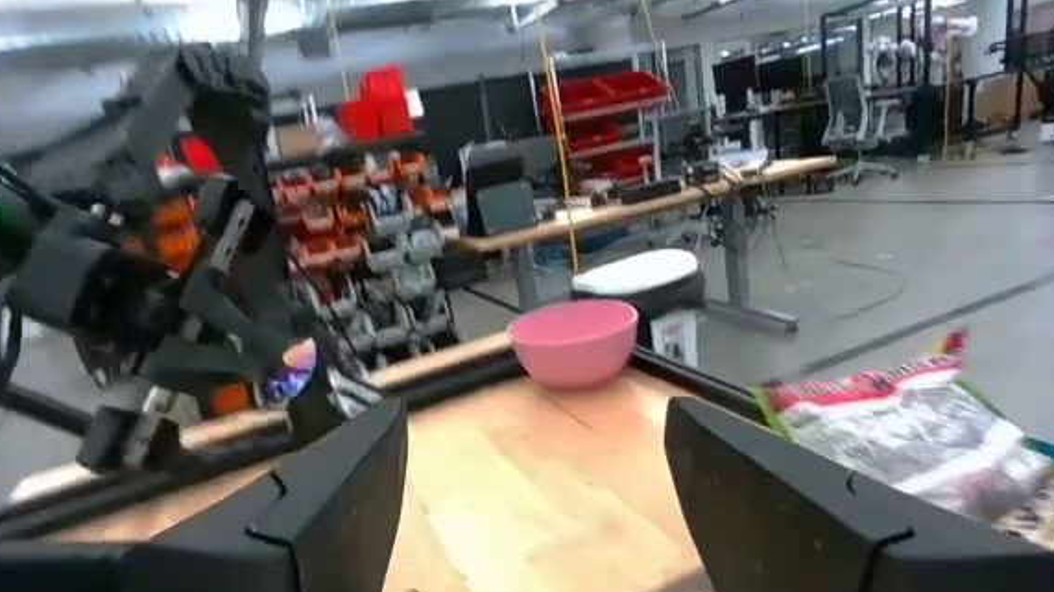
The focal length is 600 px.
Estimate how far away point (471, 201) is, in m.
2.333
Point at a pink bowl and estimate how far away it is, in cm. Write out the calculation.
Location: (567, 367)
Edge pixels: (516, 352), (635, 337)
Apparent span = √((635 - 516)² + (352 - 337)²) = 120 px
Real span ≈ 13.2 cm
Depth = focal length × real span / apparent span = 600 × 13.2 / 120 = 66.0 cm
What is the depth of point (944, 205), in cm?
435.3
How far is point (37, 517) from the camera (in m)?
0.605
